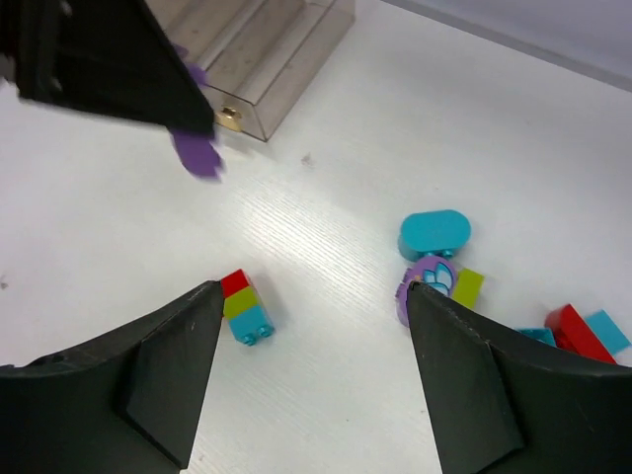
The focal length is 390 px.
To tow the small red lego near x=574, y=335 over to the teal-blue brick near x=251, y=326, which way should the robot drag it, right or left?
Answer: left
If tape were laid horizontally from the left edge of the picture, which would it reach only using more tape, the small red lego near x=574, y=335 or the teal-blue brick near x=251, y=326?
Answer: the small red lego
